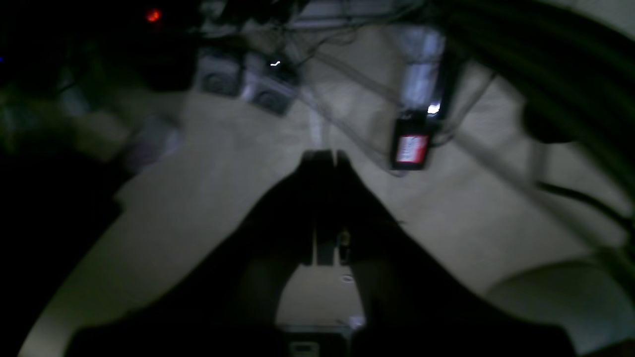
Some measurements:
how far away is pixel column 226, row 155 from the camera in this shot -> around 75.9 cm
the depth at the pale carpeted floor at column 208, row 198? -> around 86.8 cm
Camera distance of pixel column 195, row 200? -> around 87.4 cm
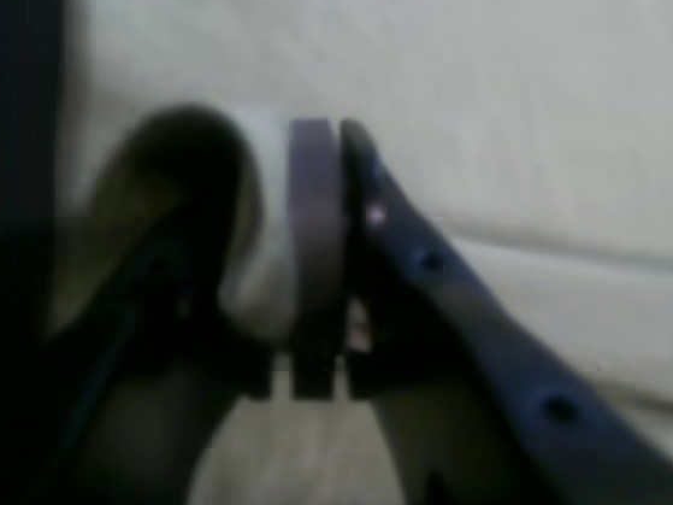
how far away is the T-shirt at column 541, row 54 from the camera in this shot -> around 22.8 cm
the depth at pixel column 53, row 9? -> around 14.7 cm
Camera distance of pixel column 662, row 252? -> around 25.7 cm
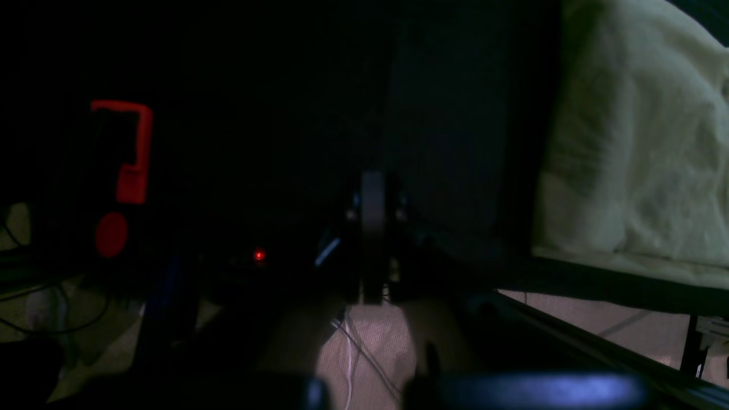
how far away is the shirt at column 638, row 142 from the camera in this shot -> around 20.1 cm
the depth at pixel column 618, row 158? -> around 20.0 cm
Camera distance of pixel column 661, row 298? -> around 20.7 cm
